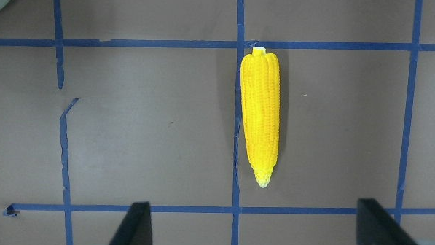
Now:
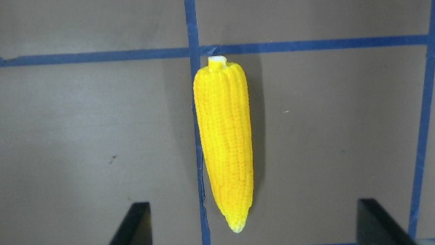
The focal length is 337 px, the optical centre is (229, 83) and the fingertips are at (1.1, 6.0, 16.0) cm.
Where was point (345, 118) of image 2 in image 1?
[349, 103]
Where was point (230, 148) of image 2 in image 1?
[265, 113]
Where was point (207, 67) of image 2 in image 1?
[250, 54]
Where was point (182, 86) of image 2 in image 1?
[229, 70]
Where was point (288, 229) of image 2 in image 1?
[302, 191]
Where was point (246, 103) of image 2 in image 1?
[278, 82]
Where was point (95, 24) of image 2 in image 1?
[171, 20]
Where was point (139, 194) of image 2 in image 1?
[187, 154]
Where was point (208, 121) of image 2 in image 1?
[250, 92]
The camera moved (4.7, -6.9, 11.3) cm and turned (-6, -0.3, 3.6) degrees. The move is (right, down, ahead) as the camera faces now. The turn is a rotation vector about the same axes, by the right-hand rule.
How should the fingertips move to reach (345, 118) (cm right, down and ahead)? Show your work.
Match in image 1: (349, 103)
Lens distortion: small
Corrected for the turn = (349, 103) rotated by (6, 0.3, -3.6) degrees = (351, 60)
Shift in y = 60 - 118 = -58 px
Pixels from centre = 60 - 83 = -23 px
Depth = (focal length * move down - pixels from centre * move ahead) / shift = (337 * (-6.9) - (-23) * 11.3) / (-58) = (-2325.3 - (-259.9)) / (-58) = -2065.4 / (-58) = 35.6 cm
Right of the camera = (x - centre x) * depth / focal length = (345 - 229) * 35.6 / 337 = 12.3 cm
Down from the camera = (y - centre y) * depth / focal length = (118 - 83) * 35.6 / 337 = 3.7 cm
Offset = (right, down, depth) - fingertips = (12.3, 3.7, 35.6) - (1.1, 6.0, 16.0) = (11.2, -2.3, 19.6) cm
Between the fingers? no
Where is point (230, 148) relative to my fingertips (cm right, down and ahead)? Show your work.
Match in image 1: (265, 113)
Lens distortion: small
Corrected for the turn = (265, 113) rotated by (6, 0.3, -3.6) degrees = (267, 75)
Shift in y = 75 - 148 = -73 px
Pixels from centre = 75 - 83 = -8 px
Depth = (focal length * move down - pixels from centre * move ahead) / shift = (337 * (-6.9) - (-8) * 11.3) / (-73) = (-2325.3 - (-90.4)) / (-73) = -2234.9 / (-73) = 30.6 cm
Right of the camera = (x - centre x) * depth / focal length = (230 - 229) * 30.6 / 337 = 0.1 cm
Down from the camera = (y - centre y) * depth / focal length = (148 - 83) * 30.6 / 337 = 5.9 cm
Offset = (right, down, depth) - fingertips = (0.1, 5.9, 30.6) - (1.1, 6.0, 16.0) = (-1.0, -0.1, 14.6) cm
Between the fingers? no
